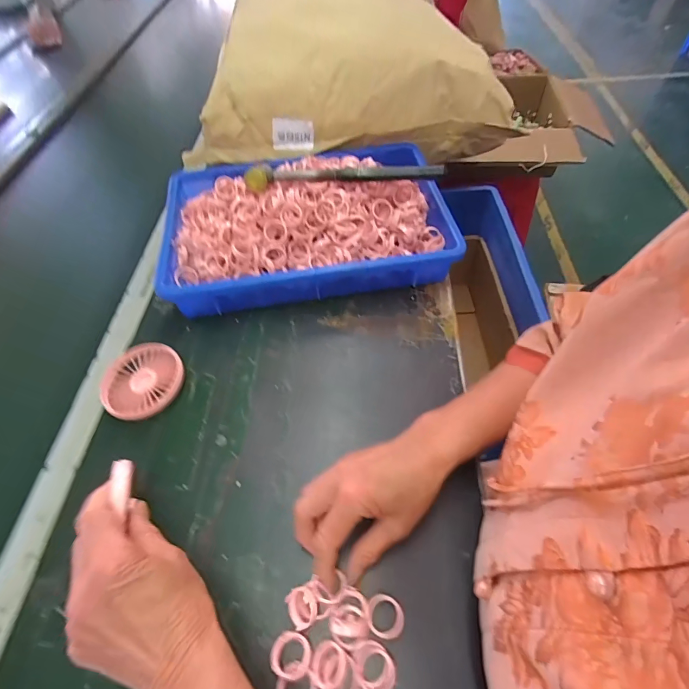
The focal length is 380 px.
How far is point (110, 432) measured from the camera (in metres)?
0.41

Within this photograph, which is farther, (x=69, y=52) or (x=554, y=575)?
(x=69, y=52)

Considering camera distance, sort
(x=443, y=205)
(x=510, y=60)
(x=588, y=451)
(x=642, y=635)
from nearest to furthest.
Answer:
(x=642, y=635) < (x=588, y=451) < (x=443, y=205) < (x=510, y=60)

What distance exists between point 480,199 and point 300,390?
26.37 inches

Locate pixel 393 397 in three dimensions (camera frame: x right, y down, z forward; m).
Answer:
(0.053, 0.058, 0.418)

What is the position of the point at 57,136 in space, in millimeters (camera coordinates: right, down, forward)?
(-998, -723, 1331)

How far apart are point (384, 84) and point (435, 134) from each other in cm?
10.6

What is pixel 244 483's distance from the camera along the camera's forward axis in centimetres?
37.0

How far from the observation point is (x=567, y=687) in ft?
0.54

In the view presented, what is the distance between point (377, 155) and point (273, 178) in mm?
184

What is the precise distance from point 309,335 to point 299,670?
311 millimetres

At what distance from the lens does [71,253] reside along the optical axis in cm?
147.1

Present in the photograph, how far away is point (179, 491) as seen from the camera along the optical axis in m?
0.37

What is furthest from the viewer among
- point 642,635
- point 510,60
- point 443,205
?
point 510,60

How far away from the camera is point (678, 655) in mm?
141

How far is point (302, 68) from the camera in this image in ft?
1.73

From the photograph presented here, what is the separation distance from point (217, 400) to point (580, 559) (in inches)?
13.61

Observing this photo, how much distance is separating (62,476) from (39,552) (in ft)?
0.22

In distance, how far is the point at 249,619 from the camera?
1.018 ft

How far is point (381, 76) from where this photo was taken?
0.51 m

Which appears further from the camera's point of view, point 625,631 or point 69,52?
point 69,52

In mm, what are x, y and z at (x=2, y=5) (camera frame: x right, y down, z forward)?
(-1179, -1169, 1322)

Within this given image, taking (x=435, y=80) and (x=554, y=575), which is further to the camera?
(x=435, y=80)
